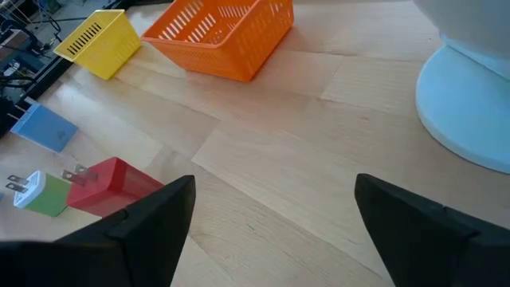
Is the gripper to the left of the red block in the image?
nope

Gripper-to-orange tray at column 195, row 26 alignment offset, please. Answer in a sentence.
The lateral and vertical move bringing the gripper in line with the orange tray is 0.086 meters left and 0.078 meters up.

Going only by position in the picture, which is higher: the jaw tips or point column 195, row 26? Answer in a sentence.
Point column 195, row 26 is higher in the picture.

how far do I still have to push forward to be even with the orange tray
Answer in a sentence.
The remaining forward travel before the fingers are even with the orange tray is 0.266 meters.

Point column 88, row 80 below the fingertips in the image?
Nope.

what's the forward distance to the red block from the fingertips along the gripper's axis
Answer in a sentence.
Depth-wise, along the approach, the red block lies in front of the fingers by 0.063 meters.

